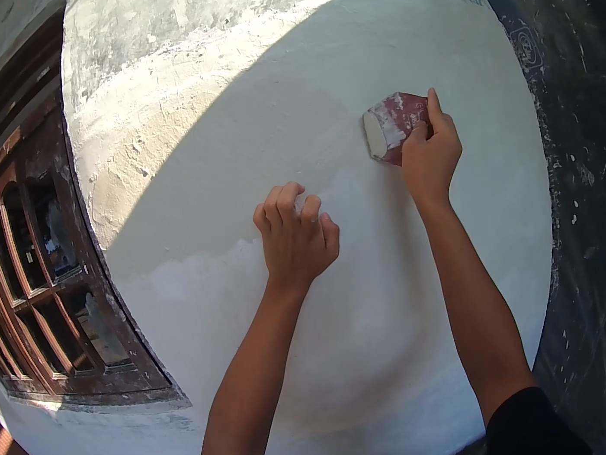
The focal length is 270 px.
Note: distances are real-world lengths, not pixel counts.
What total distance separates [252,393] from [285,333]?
0.084 meters

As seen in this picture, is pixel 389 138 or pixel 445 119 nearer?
pixel 445 119

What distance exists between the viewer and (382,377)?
425 mm

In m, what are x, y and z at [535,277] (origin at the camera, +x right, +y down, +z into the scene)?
(0.560, 0.124, 0.450)

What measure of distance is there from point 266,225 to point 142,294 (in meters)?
0.237

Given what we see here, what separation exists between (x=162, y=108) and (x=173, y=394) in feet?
1.758

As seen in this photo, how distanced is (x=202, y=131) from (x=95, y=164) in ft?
0.612

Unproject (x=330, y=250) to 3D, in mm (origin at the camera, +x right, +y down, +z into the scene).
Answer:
(35, 29, 339)

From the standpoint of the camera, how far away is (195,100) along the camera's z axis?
31.8 centimetres

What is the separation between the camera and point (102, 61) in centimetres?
27.6

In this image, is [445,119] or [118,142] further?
[118,142]

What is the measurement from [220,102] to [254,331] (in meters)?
0.300

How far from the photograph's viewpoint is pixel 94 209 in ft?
1.058

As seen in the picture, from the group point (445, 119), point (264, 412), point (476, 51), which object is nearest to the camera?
point (264, 412)

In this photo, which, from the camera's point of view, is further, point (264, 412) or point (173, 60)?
point (173, 60)

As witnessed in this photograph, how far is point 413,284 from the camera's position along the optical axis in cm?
40.3

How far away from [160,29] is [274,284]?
42.7cm

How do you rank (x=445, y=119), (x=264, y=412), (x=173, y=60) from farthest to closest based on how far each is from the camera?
(x=173, y=60), (x=445, y=119), (x=264, y=412)

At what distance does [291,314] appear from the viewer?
0.315 metres

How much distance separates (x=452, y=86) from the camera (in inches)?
13.94

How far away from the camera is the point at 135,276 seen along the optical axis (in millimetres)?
347

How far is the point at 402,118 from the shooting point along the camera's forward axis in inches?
12.37

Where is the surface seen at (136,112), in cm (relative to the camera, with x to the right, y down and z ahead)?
(-24.6, -16.7, 30.7)
